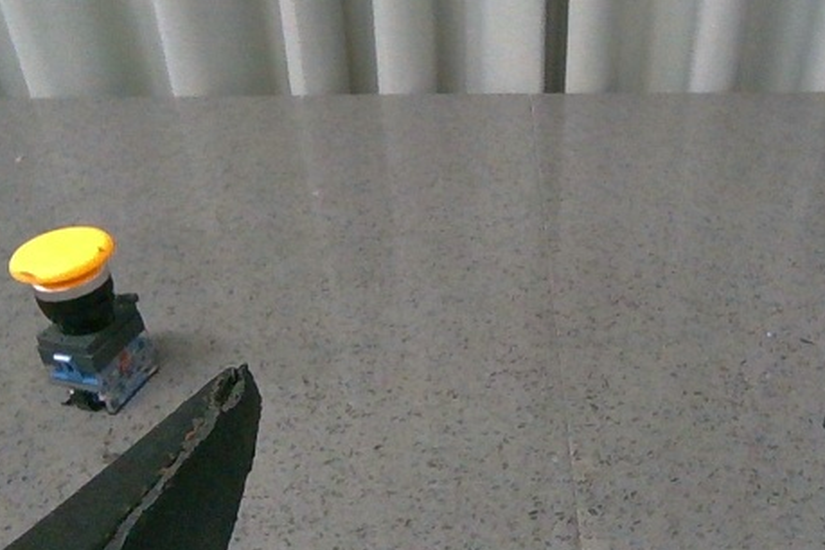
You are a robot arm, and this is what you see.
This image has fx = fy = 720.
[INFO] the yellow cap side relative to gripper (left/right): left
[INFO] remaining stroke from the jaw tips to the yellow cap (centimeters): 16.5
